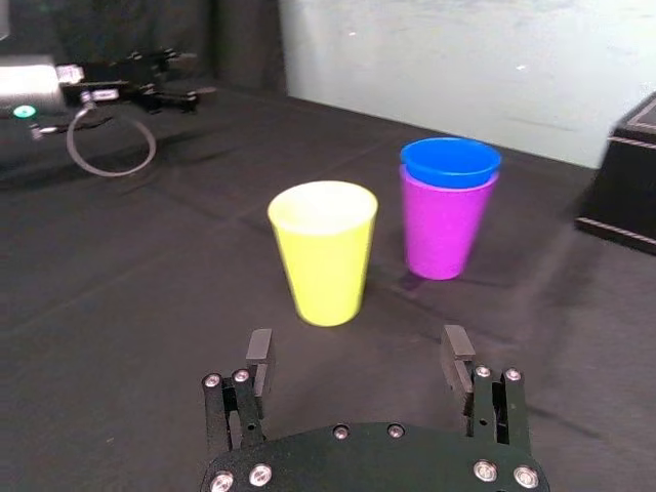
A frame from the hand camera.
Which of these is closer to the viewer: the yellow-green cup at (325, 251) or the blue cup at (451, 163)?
The yellow-green cup.
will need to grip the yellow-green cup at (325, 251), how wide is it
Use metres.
0.055 m.
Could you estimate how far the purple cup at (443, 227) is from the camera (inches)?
10.6 in.
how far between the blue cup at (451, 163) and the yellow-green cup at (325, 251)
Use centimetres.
13.4 cm.
